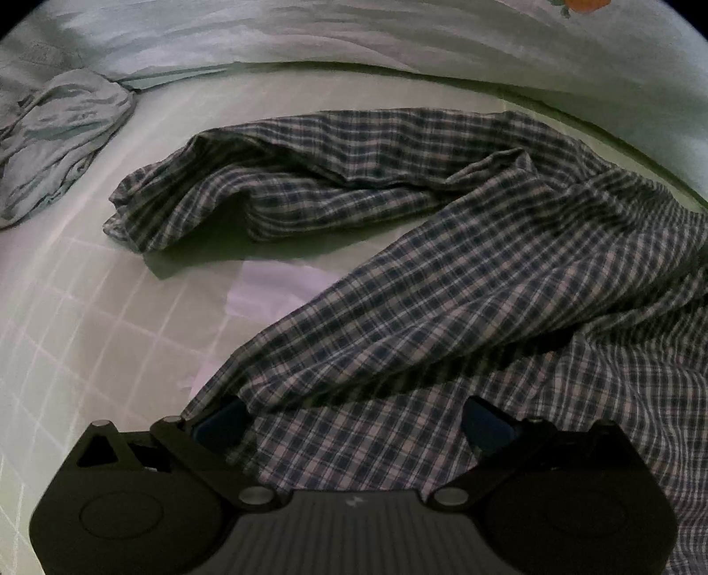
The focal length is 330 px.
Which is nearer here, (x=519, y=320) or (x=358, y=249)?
(x=519, y=320)

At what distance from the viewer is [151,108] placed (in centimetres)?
29.6

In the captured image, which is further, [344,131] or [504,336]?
[344,131]

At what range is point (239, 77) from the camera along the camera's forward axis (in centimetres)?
31.6

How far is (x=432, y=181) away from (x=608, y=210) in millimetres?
146

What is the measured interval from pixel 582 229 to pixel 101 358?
326 mm

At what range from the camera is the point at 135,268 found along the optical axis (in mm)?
178

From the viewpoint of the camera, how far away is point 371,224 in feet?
0.636

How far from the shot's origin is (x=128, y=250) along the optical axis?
185mm

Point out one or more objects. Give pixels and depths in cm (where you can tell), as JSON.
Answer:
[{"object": "light blue garment", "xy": [58, 141]}, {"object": "bed", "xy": [89, 309], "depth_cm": 16.3}, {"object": "pale blanket", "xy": [354, 40], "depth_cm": 27.9}, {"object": "blue-and-white plaid shirt", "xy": [465, 274], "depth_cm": 17.0}]

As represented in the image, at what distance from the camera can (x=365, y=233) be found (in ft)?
0.629

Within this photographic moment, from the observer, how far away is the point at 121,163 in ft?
0.781

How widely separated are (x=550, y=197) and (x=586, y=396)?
13.8 centimetres

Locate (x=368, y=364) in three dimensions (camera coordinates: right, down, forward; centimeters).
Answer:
(0.3, 2.1, 13.7)

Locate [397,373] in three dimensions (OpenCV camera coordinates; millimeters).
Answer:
(16, 26, 141)

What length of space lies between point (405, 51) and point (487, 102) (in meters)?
0.108

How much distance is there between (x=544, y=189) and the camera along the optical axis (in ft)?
0.621
